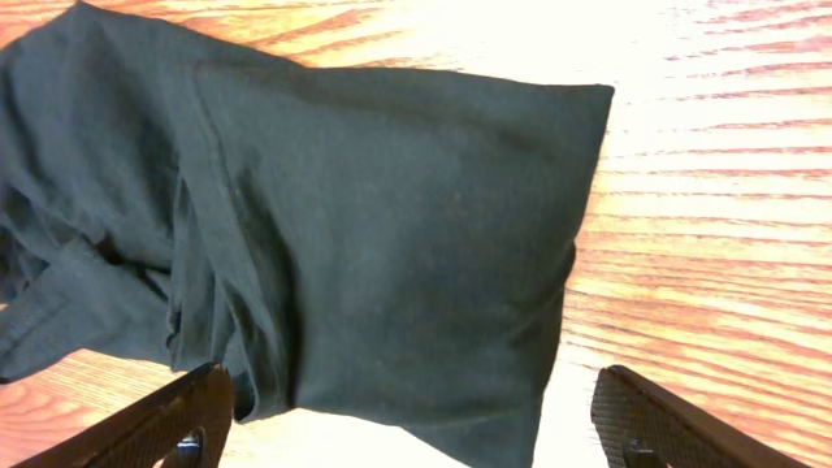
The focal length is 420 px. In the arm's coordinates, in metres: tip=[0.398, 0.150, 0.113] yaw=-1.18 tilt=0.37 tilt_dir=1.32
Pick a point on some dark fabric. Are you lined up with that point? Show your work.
Dark fabric: pixel (299, 222)
Spot straight below the gripper: (477, 268)
Offset right in the picture ≈ -0.086 m
Offset up in the picture ≈ 0.016 m
Picture right, in the arm's axes = (cos(yaw), sin(yaw)) = (cos(-1.18), sin(-1.18)) = (0.381, -0.925)
Picture up, in the arm's axes = (-sin(yaw), cos(yaw)) = (0.925, 0.381)
Move = offset right * picture right + offset up * picture up = -0.086 * (0.381, -0.925) + 0.016 * (0.925, 0.381) = (-0.018, 0.086) m
Goal = tip + move = (0.398, 0.150) + (-0.018, 0.086) = (0.380, 0.236) m
Length of the move = sqrt((-0.018)^2 + 0.086^2) = 0.088 m
Lined up (within 0.02 m)? 0.088 >= 0.02, so no
